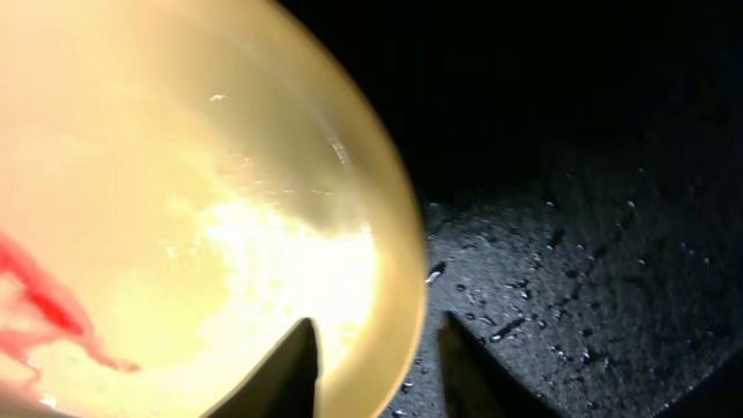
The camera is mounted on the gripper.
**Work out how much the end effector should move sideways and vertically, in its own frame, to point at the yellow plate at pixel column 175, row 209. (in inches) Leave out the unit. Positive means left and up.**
(2.3, 0.9)

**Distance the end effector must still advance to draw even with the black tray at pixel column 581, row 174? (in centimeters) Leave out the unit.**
2.8

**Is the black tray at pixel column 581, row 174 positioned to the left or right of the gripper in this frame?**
right

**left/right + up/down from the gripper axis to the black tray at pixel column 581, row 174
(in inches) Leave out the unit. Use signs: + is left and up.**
(-2.4, 1.4)

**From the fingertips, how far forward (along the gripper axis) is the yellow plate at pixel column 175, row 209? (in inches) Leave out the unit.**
1.3

